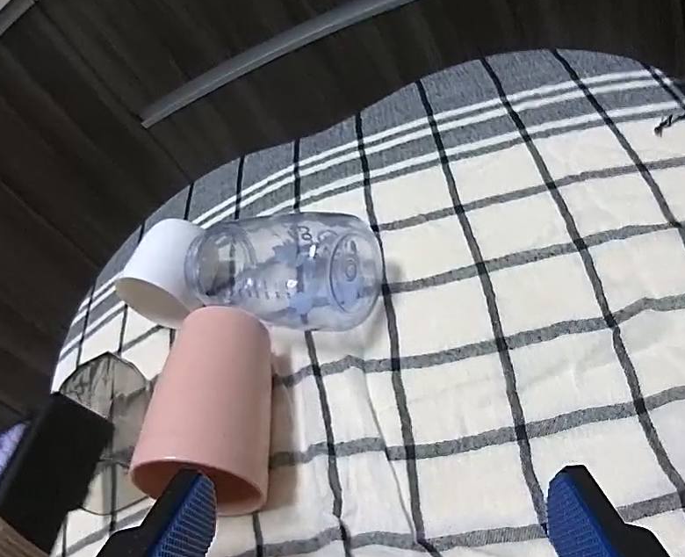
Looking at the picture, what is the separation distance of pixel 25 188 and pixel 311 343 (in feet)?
3.47

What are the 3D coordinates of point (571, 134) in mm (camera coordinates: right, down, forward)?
(157, -103, 345)

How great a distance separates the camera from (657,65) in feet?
2.77

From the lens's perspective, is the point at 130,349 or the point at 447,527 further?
the point at 130,349

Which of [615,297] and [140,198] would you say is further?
[140,198]

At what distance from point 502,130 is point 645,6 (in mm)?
670

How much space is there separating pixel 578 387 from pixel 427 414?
0.261ft

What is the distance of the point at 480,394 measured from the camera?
26.5 centimetres

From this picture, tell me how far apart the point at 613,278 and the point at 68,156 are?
1087mm

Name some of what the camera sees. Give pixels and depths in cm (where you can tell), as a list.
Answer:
- clear bottle (285,271)
- white cup (154,271): 36.9 cm
- checked cloth (593,345): 25.0 cm

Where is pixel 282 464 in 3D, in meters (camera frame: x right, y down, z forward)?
(-0.035, 0.104, 0.293)

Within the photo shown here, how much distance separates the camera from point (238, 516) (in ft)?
0.94

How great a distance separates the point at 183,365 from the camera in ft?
0.94

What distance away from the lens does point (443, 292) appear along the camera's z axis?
31.6cm

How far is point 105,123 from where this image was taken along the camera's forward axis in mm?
975

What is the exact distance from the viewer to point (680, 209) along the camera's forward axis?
0.27 metres

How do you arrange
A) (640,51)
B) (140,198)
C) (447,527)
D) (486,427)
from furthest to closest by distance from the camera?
(140,198)
(640,51)
(486,427)
(447,527)

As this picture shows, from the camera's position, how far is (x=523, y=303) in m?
0.28
